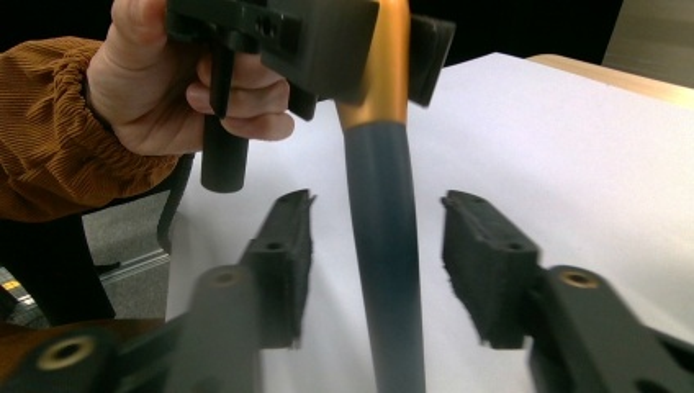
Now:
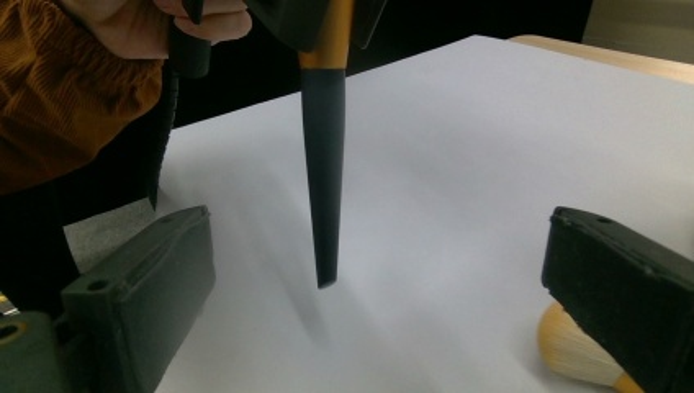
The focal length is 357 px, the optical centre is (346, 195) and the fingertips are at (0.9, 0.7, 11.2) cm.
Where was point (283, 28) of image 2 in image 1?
[313, 79]
